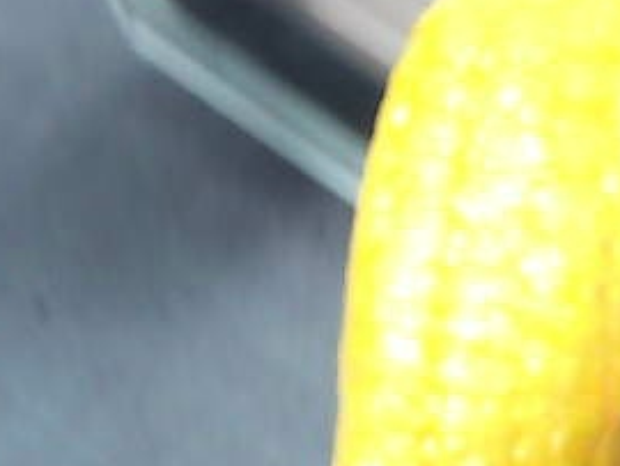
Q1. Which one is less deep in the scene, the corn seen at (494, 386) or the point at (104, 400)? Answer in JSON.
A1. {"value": "corn seen at (494, 386)"}

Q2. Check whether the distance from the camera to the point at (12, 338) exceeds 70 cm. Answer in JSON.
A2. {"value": false}

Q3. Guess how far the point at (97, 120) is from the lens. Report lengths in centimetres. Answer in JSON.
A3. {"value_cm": 50.2}

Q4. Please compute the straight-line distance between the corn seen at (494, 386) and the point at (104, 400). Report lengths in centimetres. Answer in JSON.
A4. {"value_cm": 36.6}

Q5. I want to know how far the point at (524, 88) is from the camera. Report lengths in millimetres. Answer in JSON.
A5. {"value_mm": 94}

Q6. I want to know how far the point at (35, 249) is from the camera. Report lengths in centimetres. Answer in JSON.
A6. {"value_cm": 47.4}

